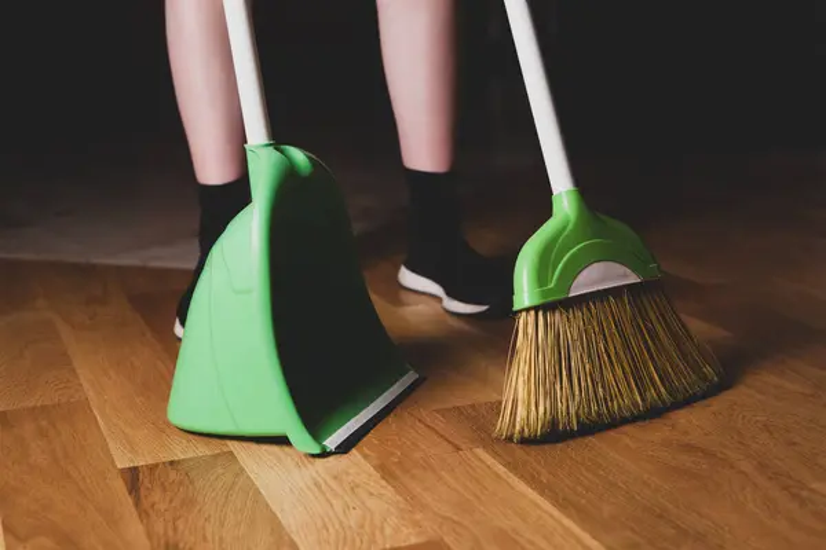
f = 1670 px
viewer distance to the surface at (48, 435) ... 193.6 centimetres
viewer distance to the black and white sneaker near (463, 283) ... 236.5 centimetres
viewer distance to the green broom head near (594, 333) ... 190.5 centimetres
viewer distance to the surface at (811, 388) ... 200.7 centimetres
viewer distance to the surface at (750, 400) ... 197.4 centimetres
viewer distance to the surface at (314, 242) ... 195.2 centimetres
